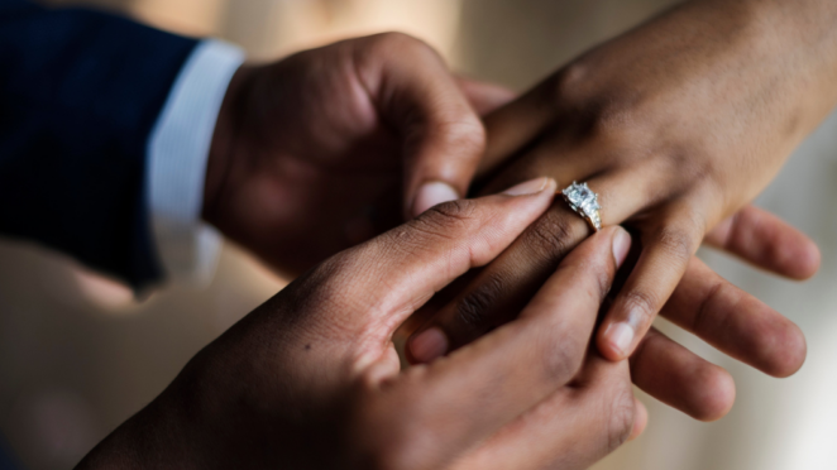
Tell me how far it is between the white dress shirt cuff at pixel 187,163 and point 403,77. Answer in millimetres. Approximately 82 millimetres.
Tell me how far it is between point 382,86 and point 460,312. Answer in millimetres. Approximately 72 millimetres.
how about point 60,191, is it farther than 140 millimetres from the camera
(yes/no) Yes
